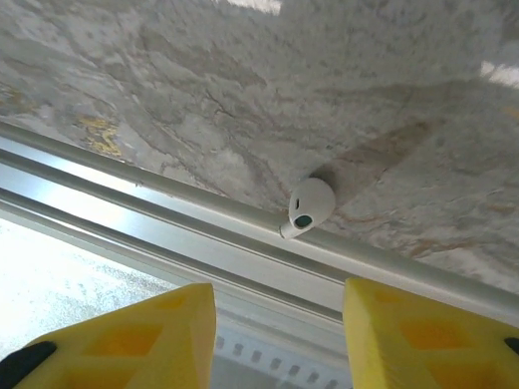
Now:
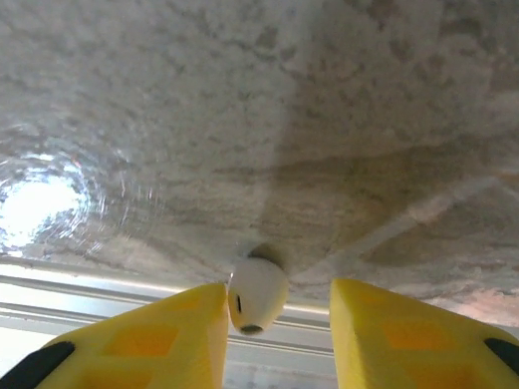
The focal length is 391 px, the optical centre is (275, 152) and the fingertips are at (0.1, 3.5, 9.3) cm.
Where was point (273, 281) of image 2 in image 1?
[324, 206]
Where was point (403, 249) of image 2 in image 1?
[436, 183]
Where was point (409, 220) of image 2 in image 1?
[443, 152]
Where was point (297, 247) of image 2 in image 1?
[356, 174]
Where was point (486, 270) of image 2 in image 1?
[499, 215]
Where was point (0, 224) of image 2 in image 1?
[143, 131]
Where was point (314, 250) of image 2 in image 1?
[368, 178]
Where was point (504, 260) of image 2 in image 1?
[514, 204]
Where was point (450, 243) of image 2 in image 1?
[472, 180]
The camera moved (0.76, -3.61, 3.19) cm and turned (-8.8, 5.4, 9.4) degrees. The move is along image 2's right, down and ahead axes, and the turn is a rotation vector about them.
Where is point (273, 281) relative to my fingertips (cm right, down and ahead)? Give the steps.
Same point in image 1: (324, 206)
Lens distortion: small
With the camera's turn undone = (324, 206) rotated by (8.8, -5.4, -9.4) degrees = (290, 140)
Parallax in y = 140 - 281 = -141 px
Pixels from centre = 140 - 152 = -12 px
Depth = (focal length * move down - pixels from centre * move ahead) / parallax = (391 * (-3.61) - (-12) * 3.19) / (-141) = (-1411.51 - (-38.28)) / (-141) = -1373.23 / (-141) = 9.7 cm
Right of the camera = (x - centre x) * depth / focal length = (273 - 275) * 9.7 / 391 = 0.0 cm
Down from the camera = (y - centre y) * depth / focal length = (281 - 152) * 9.7 / 391 = 3.2 cm
Offset = (right, down, depth) - fingertips = (0.0, 3.2, 9.7) - (0.1, 3.5, 9.3) = (-0.1, -0.3, 0.4) cm
Between the fingers? yes
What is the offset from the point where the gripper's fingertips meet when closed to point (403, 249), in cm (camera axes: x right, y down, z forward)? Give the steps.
Same point in image 1: (436, 183)
Lens distortion: small
With the camera's turn undone = (436, 183) rotated by (8.8, -5.4, -9.4) degrees = (393, 100)
Parallax in y = 100 - 249 = -149 px
Pixels from centre = 100 - 152 = -52 px
Depth = (focal length * move down - pixels from centre * move ahead) / parallax = (391 * (-3.61) - (-52) * 3.19) / (-149) = (-1411.51 - (-165.88)) / (-149) = -1245.63 / (-149) = 8.4 cm
Right of the camera = (x - centre x) * depth / focal length = (403 - 275) * 8.4 / 391 = 2.7 cm
Down from the camera = (y - centre y) * depth / focal length = (249 - 152) * 8.4 / 391 = 2.1 cm
Offset = (right, down, depth) - fingertips = (2.7, 2.1, 8.4) - (0.1, 3.5, 9.3) = (2.6, -1.4, -0.9) cm
Between the fingers? maybe
